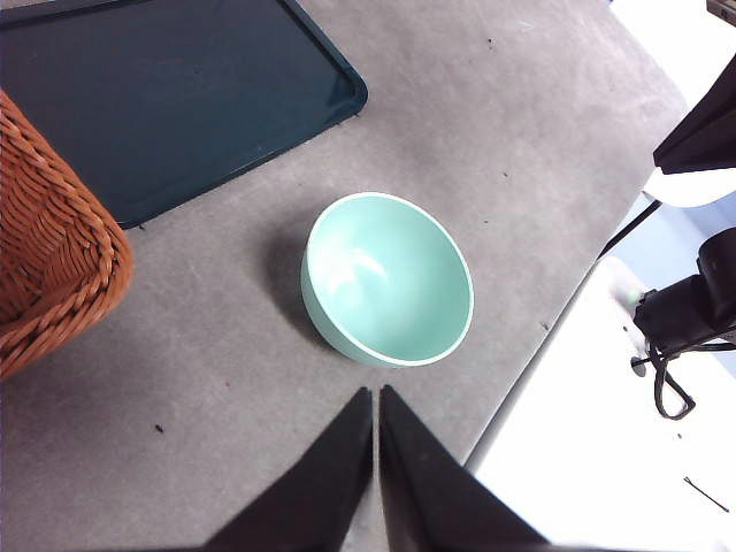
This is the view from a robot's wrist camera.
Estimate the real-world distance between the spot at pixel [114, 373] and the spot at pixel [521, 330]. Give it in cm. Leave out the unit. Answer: 30.8
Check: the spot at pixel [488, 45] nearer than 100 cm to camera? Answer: Yes
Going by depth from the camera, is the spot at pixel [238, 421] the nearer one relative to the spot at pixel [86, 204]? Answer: No
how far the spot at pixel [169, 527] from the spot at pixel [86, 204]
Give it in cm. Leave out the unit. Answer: 16.5
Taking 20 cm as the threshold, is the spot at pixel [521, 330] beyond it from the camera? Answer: Yes
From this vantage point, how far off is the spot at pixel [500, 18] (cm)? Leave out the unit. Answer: 65.3
